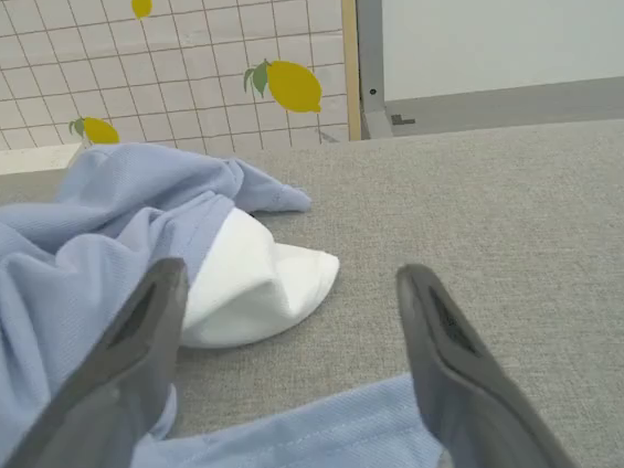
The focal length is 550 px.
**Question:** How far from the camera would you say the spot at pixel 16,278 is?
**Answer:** Close to 15.5 cm.

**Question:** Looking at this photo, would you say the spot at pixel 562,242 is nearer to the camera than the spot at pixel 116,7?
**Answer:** Yes

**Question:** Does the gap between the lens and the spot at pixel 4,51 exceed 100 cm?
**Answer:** No

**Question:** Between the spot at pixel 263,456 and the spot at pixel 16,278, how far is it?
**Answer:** Roughly 9.1 cm.

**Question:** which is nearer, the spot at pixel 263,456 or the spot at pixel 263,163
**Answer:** The spot at pixel 263,456 is the nearer one.

